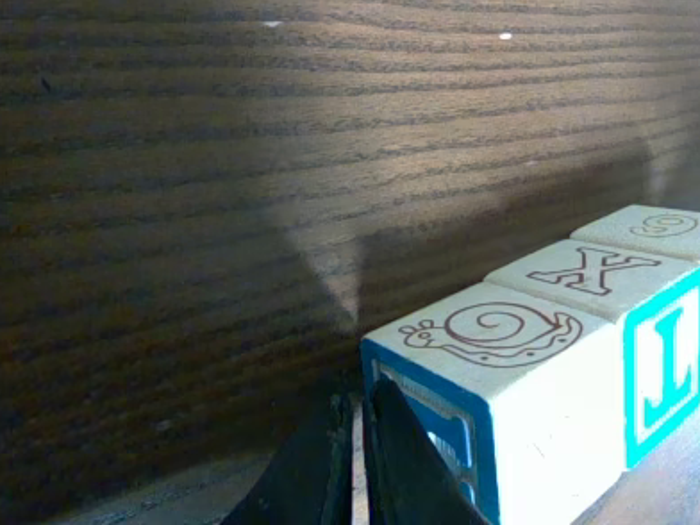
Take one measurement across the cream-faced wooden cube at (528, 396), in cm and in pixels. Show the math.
Real span ≈ 3.9 cm
Endpoints: (440, 302), (609, 484)
Span in pixels = sqrt((609 - 440)^2 + (484 - 302)^2) = 248 px
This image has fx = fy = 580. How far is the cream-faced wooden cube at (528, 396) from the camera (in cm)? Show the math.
Depth = focal length * real span / span in pixels = 580 * 3.9 / 248 = 9.1 cm
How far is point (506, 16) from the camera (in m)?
0.11
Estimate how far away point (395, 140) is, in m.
0.10
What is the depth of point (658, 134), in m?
0.15
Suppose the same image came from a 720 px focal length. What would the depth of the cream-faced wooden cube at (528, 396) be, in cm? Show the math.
Depth = focal length * real span / span in pixels = 720 * 3.9 / 248 = 11.3 cm
